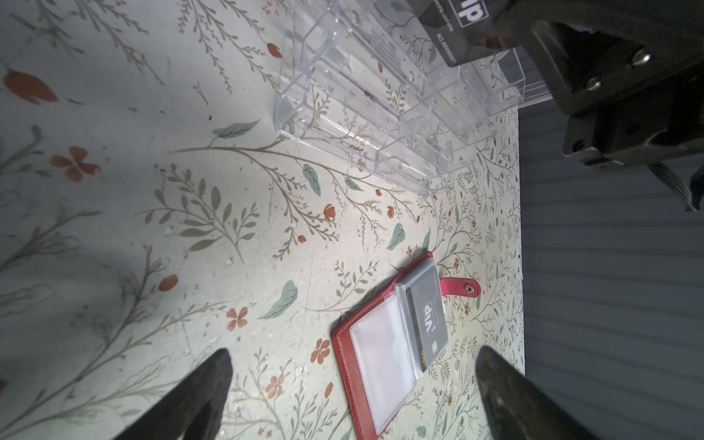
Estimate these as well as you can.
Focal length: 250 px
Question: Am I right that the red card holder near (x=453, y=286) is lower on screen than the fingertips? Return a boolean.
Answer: false

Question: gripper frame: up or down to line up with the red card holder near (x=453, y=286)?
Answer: down

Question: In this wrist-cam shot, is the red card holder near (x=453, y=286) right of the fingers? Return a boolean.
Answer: true

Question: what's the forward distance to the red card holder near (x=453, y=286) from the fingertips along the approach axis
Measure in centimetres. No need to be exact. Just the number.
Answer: 17

